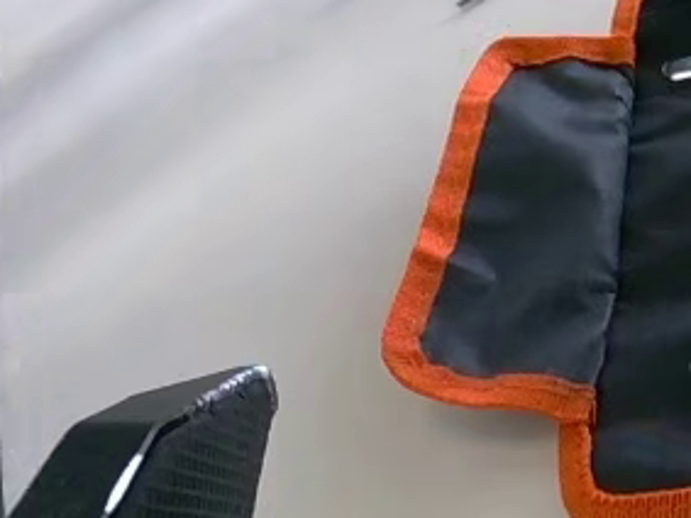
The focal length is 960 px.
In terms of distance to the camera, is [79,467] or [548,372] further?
[548,372]

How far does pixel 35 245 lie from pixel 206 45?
5.22 inches

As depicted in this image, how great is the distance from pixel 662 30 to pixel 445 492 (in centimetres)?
17.1

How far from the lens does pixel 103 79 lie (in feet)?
1.685

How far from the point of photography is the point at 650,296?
0.748 ft

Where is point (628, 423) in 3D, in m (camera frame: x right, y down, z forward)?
(0.062, 0.036, 0.204)

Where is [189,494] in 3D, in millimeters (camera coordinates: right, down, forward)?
(-13, 19, 80)

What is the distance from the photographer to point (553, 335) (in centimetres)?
22.8

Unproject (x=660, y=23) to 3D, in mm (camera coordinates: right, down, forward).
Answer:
(101, -77, 303)

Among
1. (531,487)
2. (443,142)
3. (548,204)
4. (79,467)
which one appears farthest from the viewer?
(443,142)

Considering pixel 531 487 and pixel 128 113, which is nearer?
pixel 531 487

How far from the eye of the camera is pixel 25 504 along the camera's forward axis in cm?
7.1

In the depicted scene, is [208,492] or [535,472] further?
[535,472]

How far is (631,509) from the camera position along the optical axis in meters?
0.187

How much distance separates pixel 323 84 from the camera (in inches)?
15.76

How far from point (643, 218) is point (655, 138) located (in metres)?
0.034

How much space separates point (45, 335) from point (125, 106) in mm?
150

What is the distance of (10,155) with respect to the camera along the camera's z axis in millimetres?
497

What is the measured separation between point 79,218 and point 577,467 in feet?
0.899

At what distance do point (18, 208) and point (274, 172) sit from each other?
142 millimetres

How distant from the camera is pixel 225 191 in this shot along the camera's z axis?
37.7 cm

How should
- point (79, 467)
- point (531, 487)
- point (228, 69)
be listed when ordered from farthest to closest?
1. point (228, 69)
2. point (531, 487)
3. point (79, 467)

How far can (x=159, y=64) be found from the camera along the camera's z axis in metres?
0.494
